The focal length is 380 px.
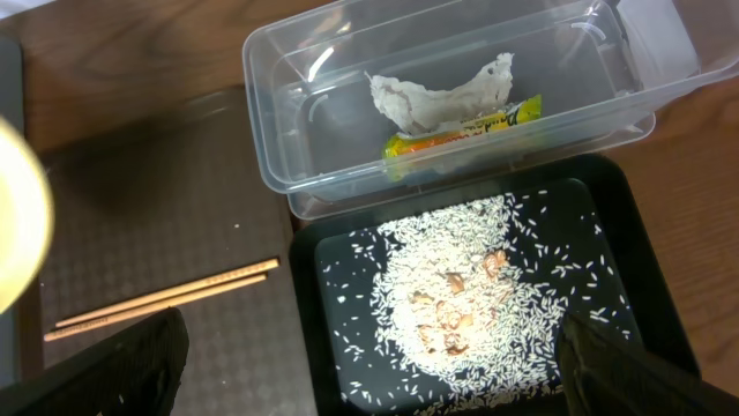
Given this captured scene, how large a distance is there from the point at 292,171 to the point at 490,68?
0.198 m

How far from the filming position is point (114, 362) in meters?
0.070

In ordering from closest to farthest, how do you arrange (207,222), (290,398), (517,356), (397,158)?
1. (397,158)
2. (517,356)
3. (290,398)
4. (207,222)

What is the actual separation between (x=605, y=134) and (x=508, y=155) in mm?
90

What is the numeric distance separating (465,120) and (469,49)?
0.313 ft

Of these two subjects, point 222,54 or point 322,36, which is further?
point 222,54

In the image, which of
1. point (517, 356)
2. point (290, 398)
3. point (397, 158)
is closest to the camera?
point (397, 158)

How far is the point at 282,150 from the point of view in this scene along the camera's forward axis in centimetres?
28.9

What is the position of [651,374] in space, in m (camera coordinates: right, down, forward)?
(0.050, 0.029, 0.064)

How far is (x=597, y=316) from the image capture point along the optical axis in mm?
303

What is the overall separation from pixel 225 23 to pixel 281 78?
14.7 cm

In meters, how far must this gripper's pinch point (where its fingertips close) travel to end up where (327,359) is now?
0.255

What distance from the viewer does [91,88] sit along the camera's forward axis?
16.71 inches

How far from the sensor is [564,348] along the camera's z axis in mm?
92

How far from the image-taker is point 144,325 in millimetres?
80

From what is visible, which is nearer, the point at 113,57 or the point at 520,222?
the point at 520,222

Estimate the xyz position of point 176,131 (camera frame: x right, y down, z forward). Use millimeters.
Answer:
(-202, -80, 396)

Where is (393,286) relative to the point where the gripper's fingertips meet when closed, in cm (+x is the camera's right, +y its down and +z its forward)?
(2.4, 3.6, 23.8)

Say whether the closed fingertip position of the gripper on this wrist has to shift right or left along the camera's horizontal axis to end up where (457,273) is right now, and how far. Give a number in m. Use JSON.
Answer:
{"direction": "right", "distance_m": 0.080}

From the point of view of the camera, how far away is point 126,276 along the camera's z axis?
1.232 ft

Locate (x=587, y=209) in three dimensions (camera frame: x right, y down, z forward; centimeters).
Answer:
(19.0, 0.3, 32.0)

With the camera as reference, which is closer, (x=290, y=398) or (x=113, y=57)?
(x=290, y=398)

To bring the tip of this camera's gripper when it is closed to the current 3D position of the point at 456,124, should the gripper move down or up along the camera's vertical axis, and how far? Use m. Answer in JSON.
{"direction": "up", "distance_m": 0.103}

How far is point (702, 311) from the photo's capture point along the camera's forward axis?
11.61 inches

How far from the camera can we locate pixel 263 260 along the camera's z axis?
13.94 inches

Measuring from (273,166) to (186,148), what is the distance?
0.582 feet

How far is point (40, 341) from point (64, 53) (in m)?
0.325
